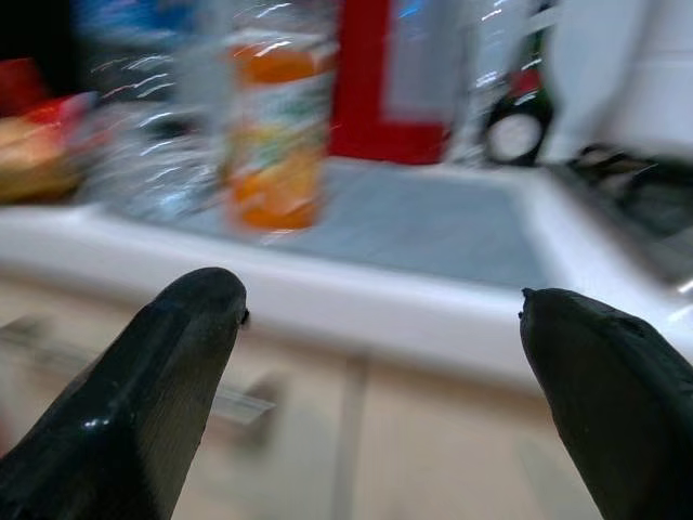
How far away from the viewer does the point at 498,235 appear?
0.323m

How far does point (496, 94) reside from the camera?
0.524 meters

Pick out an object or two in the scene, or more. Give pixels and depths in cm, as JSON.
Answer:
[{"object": "juice bottle", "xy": [277, 141], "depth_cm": 25.5}]

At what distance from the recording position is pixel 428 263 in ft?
0.855

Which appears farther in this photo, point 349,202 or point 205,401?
point 349,202

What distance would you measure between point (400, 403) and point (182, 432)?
0.656 ft

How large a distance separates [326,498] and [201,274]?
266 millimetres

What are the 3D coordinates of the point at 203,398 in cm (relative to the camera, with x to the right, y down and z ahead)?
(-2.7, 2.6, 8.1)

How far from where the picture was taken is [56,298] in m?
0.302

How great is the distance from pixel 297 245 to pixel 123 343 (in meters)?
0.190

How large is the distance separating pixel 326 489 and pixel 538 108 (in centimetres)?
50.3

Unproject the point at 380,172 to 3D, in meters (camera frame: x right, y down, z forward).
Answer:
(0.038, -0.092, 0.480)

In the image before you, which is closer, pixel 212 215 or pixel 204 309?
pixel 204 309

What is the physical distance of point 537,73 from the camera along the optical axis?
544mm

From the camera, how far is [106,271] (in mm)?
271

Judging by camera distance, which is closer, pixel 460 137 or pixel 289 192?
pixel 289 192

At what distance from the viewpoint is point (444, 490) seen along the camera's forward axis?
10.50 inches

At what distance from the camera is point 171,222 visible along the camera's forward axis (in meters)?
0.263
